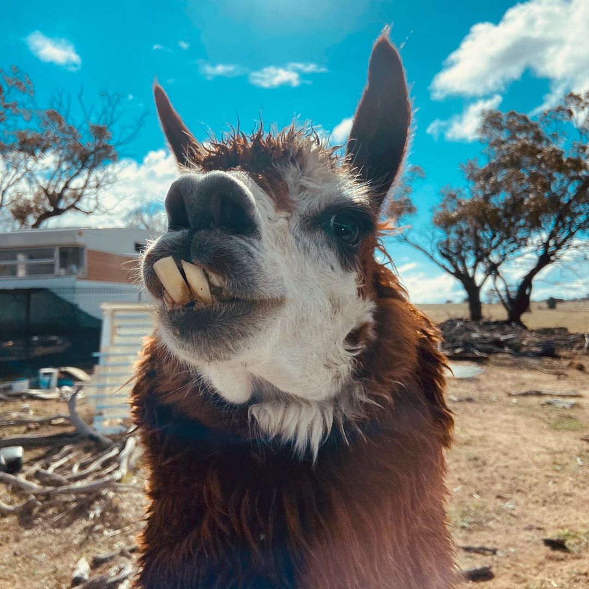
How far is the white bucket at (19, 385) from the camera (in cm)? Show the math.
Edges: (10, 385), (29, 385)
Actual span ~ 32.3 cm
Span in the image = 29 - 10 = 19 px
Focal length ~ 450 px
Depth = focal length * actual span / span in the image = 450 * 32.3 / 19 = 765.0 cm
